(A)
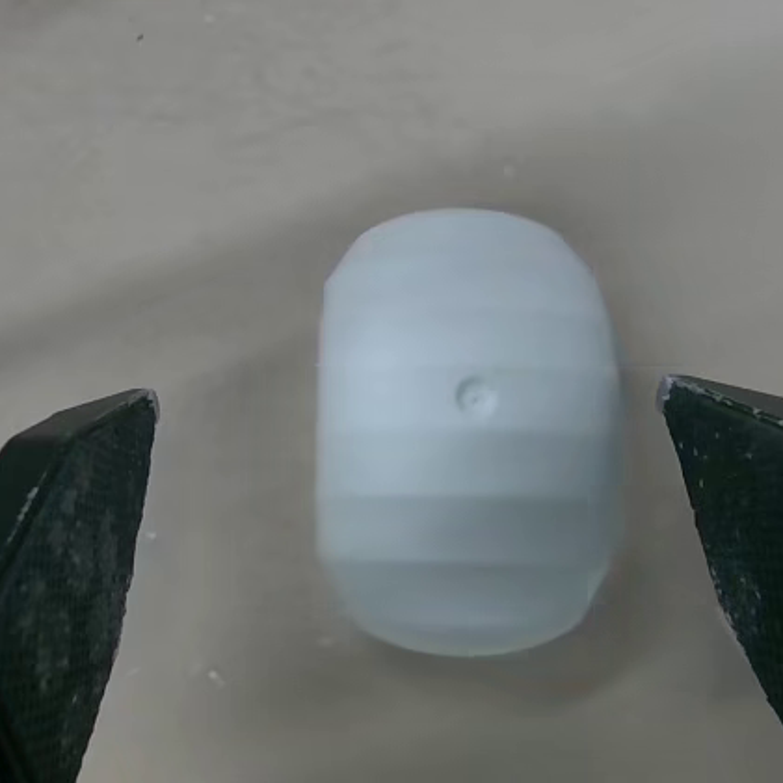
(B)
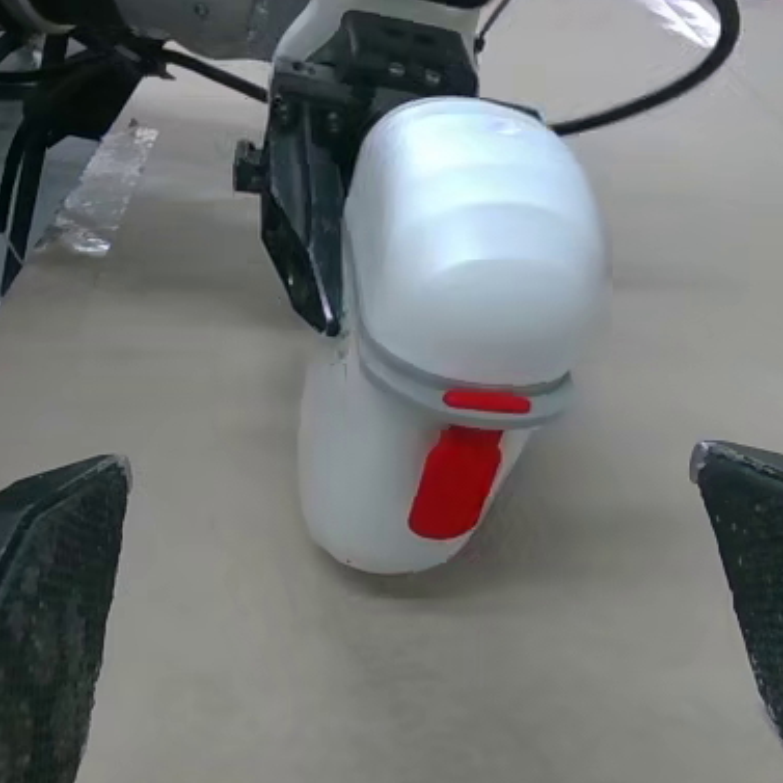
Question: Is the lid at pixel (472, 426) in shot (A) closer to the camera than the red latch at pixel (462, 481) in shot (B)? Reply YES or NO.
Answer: YES

